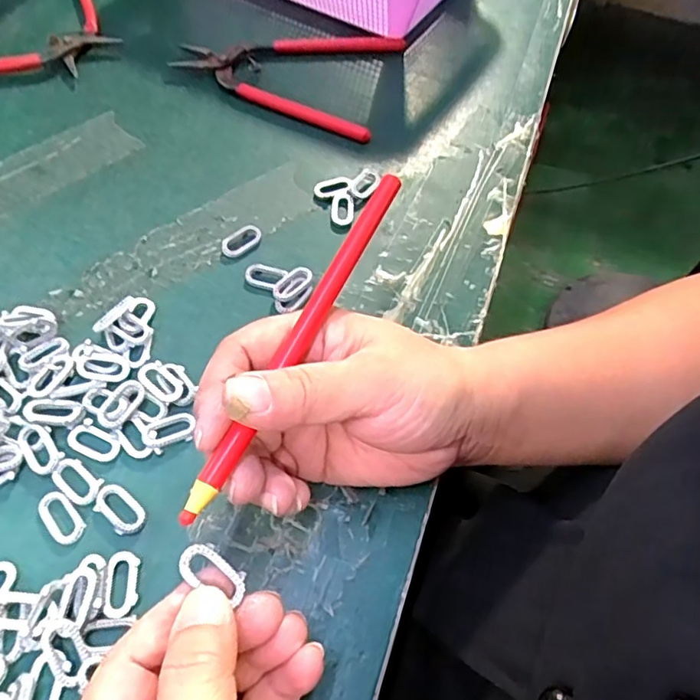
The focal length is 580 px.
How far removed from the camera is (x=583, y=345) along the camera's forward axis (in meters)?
0.270

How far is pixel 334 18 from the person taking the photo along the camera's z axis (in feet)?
1.470

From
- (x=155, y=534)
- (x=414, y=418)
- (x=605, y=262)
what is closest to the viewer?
(x=414, y=418)

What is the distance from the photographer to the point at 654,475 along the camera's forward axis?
0.603 ft

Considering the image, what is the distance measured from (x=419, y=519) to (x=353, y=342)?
0.090m

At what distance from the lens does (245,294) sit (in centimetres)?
31.8

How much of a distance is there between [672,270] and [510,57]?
1.103 m

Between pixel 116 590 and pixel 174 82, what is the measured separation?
0.329 m

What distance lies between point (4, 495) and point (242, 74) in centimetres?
30.4

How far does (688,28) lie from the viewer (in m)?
1.861

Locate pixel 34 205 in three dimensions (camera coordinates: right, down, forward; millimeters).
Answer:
(-185, -84, 340)

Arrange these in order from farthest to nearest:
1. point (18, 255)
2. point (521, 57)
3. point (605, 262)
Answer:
1. point (605, 262)
2. point (521, 57)
3. point (18, 255)

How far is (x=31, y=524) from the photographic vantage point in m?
0.248

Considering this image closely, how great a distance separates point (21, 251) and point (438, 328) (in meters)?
0.234

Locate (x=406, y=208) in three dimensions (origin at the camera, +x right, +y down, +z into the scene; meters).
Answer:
(0.034, -0.086, 0.354)

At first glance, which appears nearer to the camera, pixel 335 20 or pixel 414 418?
pixel 414 418

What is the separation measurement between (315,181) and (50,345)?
179 mm

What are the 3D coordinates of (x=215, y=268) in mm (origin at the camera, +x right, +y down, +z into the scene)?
(-75, -45, 325)

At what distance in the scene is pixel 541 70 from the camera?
0.438m

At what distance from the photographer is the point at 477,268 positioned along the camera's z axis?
33.7 cm

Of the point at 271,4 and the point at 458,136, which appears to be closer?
the point at 458,136

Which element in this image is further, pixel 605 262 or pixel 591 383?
pixel 605 262

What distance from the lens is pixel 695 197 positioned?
53.32 inches
